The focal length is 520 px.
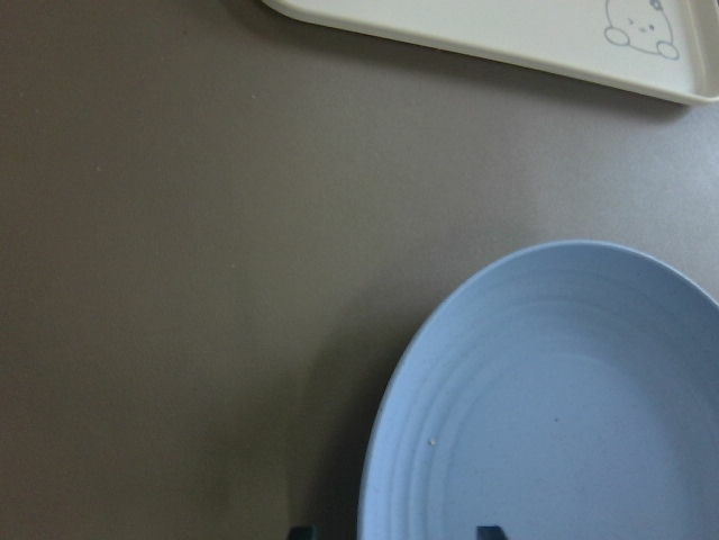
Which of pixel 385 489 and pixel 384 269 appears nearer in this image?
pixel 385 489

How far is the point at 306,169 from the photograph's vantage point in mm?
223

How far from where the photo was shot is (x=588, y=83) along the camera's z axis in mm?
296

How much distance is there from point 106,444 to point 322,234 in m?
0.110

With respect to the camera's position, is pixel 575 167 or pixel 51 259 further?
pixel 575 167

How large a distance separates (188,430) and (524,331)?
0.476 ft

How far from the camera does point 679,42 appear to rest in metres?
0.331

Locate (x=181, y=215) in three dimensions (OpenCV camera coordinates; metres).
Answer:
(-0.068, -0.022, 0.200)

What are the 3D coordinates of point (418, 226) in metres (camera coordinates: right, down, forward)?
(0.026, -0.021, 0.235)

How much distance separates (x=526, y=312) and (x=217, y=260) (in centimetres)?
13.4

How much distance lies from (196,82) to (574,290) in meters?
0.188

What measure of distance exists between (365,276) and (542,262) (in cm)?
7.5

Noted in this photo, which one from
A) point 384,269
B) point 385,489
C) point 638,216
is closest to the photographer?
point 385,489

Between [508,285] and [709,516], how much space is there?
0.156 metres

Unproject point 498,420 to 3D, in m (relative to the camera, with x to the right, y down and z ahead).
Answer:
(0.059, 0.063, 0.223)

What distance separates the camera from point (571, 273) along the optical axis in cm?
23.3

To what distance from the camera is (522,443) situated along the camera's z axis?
22.5 centimetres

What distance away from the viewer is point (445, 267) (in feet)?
0.771

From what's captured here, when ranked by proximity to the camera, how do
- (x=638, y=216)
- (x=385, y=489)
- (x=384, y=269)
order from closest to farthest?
(x=385, y=489), (x=384, y=269), (x=638, y=216)

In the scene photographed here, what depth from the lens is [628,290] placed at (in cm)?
24.5

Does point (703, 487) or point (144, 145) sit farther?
point (703, 487)

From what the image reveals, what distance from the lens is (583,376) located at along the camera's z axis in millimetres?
244

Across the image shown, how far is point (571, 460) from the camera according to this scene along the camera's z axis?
0.231 m
